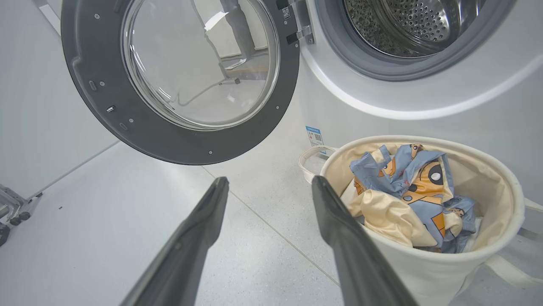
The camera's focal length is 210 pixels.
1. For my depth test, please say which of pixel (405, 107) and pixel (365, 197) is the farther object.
pixel (405, 107)
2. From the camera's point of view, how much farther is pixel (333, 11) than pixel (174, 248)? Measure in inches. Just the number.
16.0
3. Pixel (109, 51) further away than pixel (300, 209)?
No
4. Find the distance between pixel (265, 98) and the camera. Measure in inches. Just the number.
17.5
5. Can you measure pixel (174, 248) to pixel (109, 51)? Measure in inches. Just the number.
16.9
